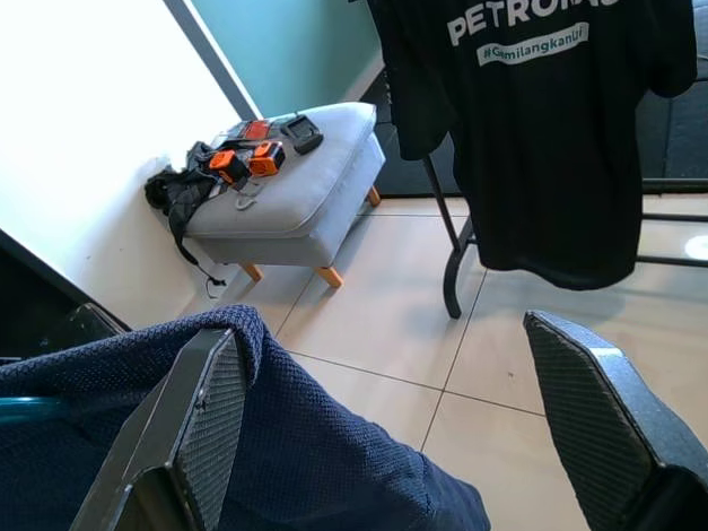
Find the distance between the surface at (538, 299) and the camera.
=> Approximately 102.0 centimetres.
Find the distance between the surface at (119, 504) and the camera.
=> Approximately 6.2 centimetres.
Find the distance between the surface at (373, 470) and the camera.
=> Approximately 14.4 centimetres.
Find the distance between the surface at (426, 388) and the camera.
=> Approximately 100.5 centimetres.
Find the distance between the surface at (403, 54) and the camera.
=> Approximately 62.0 centimetres.
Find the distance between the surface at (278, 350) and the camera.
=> Approximately 11.9 centimetres.
